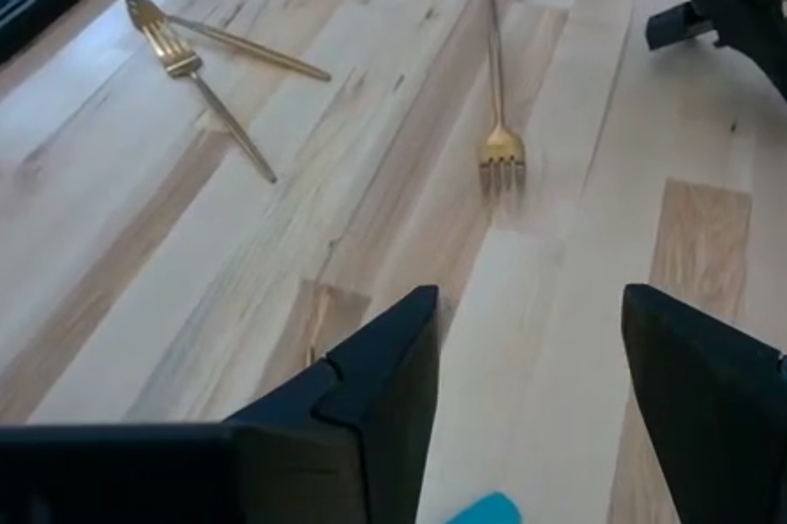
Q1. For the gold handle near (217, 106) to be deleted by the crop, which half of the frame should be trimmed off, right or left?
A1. Left

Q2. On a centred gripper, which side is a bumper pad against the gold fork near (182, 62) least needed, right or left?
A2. Right

